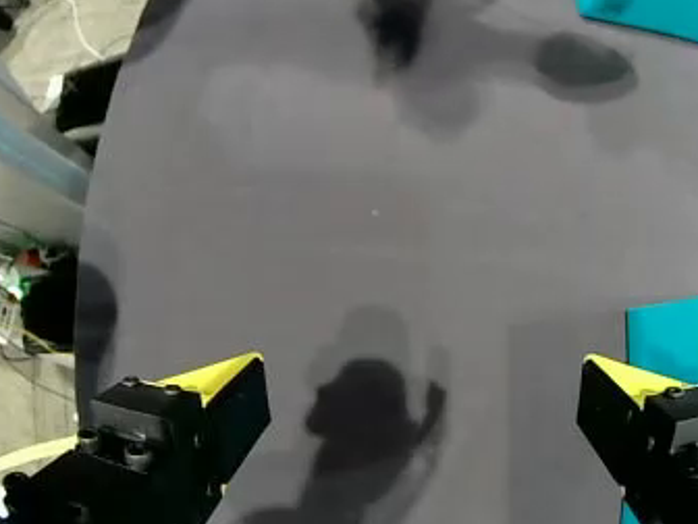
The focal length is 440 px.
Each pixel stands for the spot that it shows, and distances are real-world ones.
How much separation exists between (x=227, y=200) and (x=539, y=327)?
36.2 cm

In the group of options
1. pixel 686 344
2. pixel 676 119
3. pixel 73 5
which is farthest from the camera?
pixel 73 5

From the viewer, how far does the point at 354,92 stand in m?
0.48

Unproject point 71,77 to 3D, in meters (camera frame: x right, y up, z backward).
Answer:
(-0.809, 0.468, -0.975)

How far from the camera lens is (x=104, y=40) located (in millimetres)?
1417

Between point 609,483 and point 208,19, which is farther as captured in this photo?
point 208,19

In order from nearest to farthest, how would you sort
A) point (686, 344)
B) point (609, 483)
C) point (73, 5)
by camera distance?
point (686, 344) < point (609, 483) < point (73, 5)

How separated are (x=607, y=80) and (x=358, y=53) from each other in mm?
329

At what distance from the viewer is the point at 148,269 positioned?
18.26 inches

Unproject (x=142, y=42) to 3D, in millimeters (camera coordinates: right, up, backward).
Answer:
(-306, 290, -513)

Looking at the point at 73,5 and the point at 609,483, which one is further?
the point at 73,5

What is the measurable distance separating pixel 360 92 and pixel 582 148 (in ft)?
0.90

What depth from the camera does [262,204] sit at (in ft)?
1.53

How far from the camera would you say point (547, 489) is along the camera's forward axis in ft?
1.31

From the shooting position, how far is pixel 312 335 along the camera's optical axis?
0.44 meters

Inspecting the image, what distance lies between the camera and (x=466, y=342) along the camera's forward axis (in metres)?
0.43

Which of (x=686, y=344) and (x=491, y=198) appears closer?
(x=686, y=344)

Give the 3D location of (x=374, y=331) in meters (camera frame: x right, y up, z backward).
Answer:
(0.025, -0.070, -0.438)

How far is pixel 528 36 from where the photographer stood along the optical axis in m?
0.48

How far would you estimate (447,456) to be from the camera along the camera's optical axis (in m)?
0.41

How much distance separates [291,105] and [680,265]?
20.03 inches

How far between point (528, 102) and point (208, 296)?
1.402 ft

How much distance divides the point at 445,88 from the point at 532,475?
45.1cm
